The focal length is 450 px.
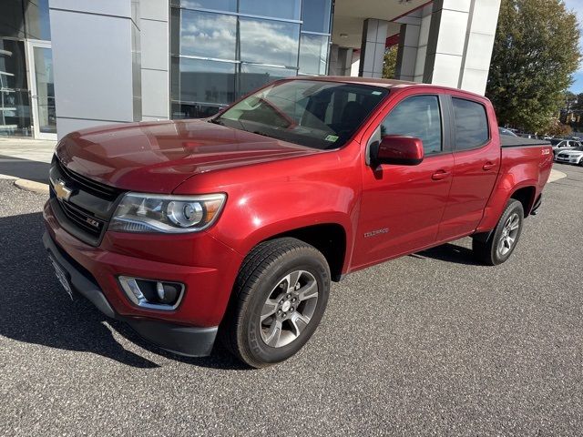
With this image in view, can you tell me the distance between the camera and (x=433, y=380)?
2795 millimetres

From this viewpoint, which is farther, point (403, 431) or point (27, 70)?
point (27, 70)

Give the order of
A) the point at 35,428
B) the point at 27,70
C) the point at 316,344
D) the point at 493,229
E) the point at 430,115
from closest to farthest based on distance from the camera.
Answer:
the point at 35,428
the point at 316,344
the point at 430,115
the point at 493,229
the point at 27,70

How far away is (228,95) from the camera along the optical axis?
35.4 feet

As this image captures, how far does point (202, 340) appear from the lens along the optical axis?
2.34 metres

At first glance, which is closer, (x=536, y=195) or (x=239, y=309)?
(x=239, y=309)

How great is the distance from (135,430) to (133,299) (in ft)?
2.03

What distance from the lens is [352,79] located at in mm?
3717

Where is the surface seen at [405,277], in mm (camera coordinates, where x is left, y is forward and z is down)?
(-1118, 4395, 575)

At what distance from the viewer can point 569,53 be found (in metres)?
28.4

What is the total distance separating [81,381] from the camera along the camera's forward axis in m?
2.46

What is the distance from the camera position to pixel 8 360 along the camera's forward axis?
2.56 m

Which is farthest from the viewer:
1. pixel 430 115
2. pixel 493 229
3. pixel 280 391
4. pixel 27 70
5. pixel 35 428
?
pixel 27 70

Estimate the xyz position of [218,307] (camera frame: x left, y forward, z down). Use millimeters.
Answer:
(380, 2328, 460)

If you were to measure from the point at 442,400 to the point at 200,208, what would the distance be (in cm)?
178

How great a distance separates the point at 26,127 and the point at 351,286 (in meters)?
11.5

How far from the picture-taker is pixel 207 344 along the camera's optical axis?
237 cm

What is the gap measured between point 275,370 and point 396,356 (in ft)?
2.78

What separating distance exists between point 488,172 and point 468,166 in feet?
1.42

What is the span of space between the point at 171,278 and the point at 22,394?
3.35ft

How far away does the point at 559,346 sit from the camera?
337 cm

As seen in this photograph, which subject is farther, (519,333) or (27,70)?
(27,70)

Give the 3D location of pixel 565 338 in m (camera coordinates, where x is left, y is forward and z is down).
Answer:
(-2.13, 3.50, 0.93)
